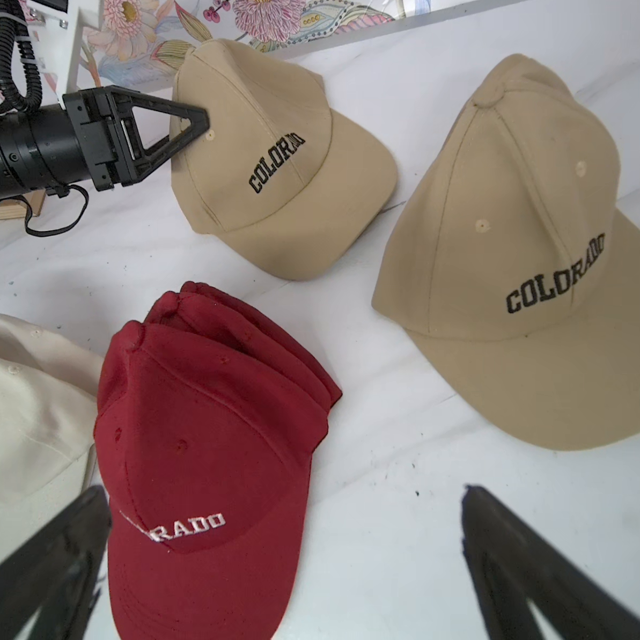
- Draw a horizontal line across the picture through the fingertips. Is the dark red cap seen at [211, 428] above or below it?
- Above.
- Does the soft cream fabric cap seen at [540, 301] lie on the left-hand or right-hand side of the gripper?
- Right.
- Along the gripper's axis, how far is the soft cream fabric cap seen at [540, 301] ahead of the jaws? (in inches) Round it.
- 6 inches.
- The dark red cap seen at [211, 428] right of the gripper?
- Nope.
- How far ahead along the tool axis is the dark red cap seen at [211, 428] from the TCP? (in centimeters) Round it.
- 10 centimeters.
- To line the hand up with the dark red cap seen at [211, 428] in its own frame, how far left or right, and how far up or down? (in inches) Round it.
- Left 2 inches, down 3 inches.
